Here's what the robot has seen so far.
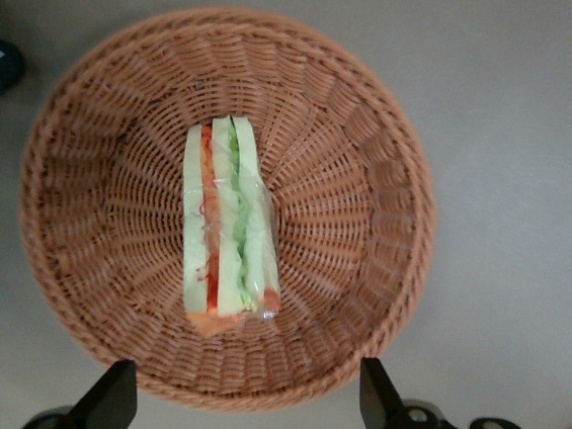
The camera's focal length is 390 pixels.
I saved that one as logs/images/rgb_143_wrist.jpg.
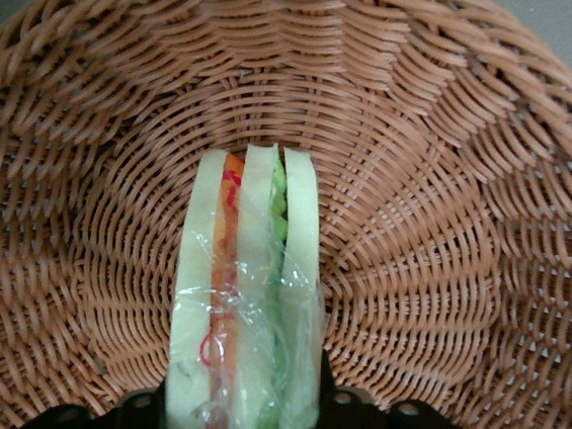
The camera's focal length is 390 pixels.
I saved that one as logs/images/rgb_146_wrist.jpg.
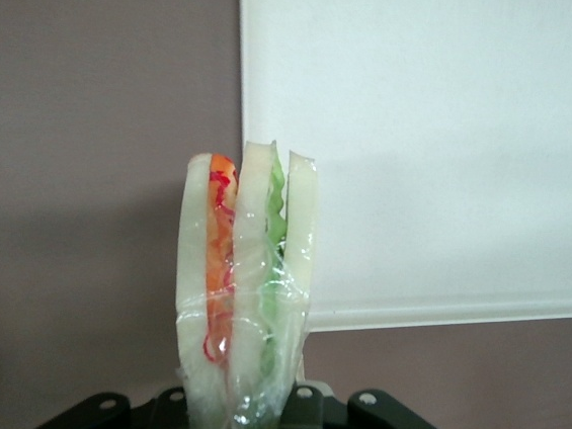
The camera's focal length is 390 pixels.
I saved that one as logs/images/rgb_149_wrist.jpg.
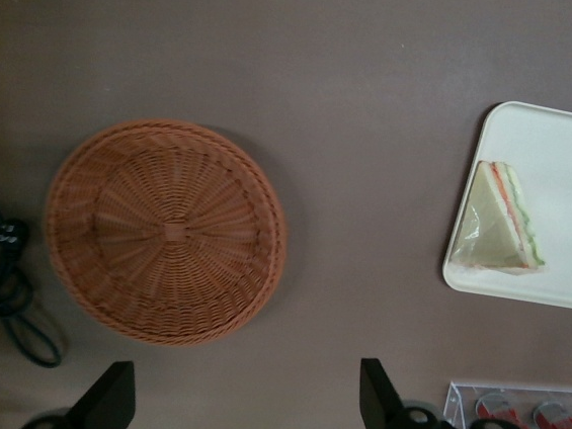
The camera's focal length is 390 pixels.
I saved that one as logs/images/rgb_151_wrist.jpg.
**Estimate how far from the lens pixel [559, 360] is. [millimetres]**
I'd estimate 582 mm.

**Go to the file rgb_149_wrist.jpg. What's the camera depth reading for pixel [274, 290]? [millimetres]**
Estimated at 131 mm.

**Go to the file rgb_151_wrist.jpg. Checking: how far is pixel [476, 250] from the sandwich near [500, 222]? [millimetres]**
I get 50 mm.

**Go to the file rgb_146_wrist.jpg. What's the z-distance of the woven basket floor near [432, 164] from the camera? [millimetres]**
The camera is 169 mm from the woven basket floor near [432, 164].

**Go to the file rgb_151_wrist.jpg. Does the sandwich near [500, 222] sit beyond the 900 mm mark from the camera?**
No

